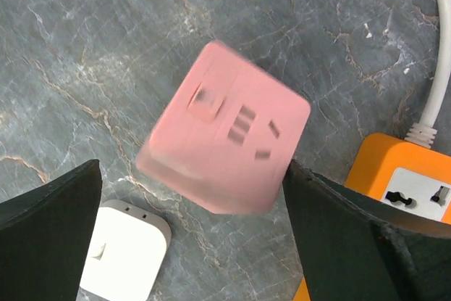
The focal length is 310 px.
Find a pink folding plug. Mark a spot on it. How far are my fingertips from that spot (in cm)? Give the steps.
Where the fingertips would meet: pixel (192, 165), depth ≈ 15.0 cm
Pink folding plug: pixel (218, 147), depth ≈ 12.9 cm
Ahead = object depth - fingertip depth = 12.9 - 15.0 = -2.1 cm
Right of the fingertips ≈ 1.1 cm
Down from the fingertips ≈ -1.0 cm
Distance = √(ahead² + right² + down²) = √((-2.1)² + 1.1² + (-1.0)²) = 2.6 cm
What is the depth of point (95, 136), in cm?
21.7
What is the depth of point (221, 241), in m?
0.22
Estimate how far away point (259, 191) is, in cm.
13.0
